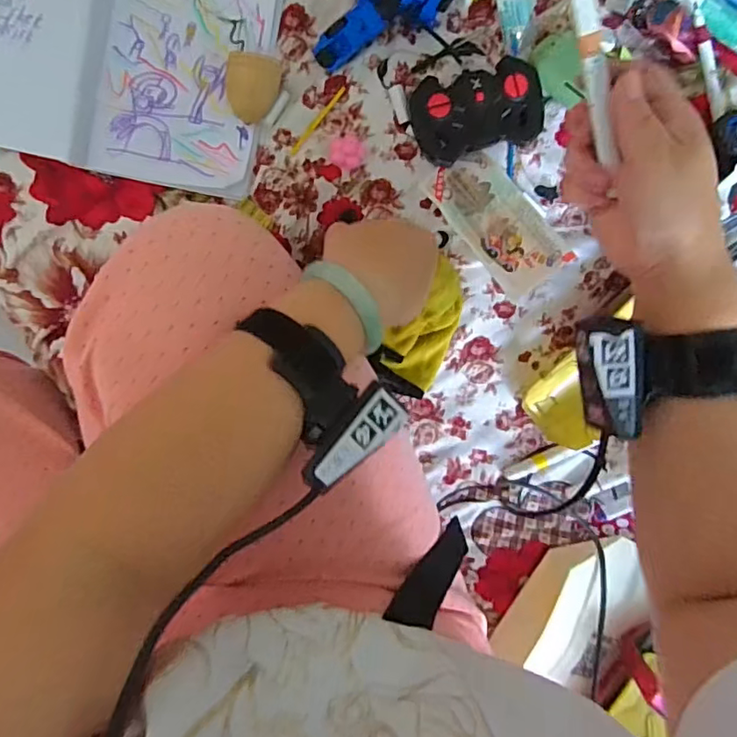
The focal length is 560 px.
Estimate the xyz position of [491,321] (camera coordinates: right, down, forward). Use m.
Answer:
(0.108, -0.047, 0.505)

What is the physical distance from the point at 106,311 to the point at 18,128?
0.703 ft

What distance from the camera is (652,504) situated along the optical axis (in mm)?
353

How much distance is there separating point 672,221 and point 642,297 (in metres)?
0.047

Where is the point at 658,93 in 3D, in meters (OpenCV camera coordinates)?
(0.162, -0.157, 0.304)

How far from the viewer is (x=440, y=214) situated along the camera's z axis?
1.548 ft

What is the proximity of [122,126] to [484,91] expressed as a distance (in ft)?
0.994

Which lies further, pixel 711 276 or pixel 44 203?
pixel 44 203

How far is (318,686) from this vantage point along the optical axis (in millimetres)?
290

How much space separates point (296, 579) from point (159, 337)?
0.184 m

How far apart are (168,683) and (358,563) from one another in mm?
173

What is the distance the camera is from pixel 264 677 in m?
0.289

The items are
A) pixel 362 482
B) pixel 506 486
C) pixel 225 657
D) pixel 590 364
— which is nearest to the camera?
pixel 225 657

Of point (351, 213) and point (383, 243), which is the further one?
point (351, 213)

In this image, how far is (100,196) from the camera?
45.5 cm

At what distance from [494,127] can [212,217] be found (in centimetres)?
24.8

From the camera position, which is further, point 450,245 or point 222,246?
point 450,245

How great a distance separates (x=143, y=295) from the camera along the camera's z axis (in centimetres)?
34.4

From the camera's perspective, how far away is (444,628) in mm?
449

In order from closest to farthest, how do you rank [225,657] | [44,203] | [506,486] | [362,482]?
[225,657] → [362,482] → [44,203] → [506,486]

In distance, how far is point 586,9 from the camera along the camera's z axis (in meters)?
0.289

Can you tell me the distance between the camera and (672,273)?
0.310 m

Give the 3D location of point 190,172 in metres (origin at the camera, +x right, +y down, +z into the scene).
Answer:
(-0.152, -0.169, 0.452)
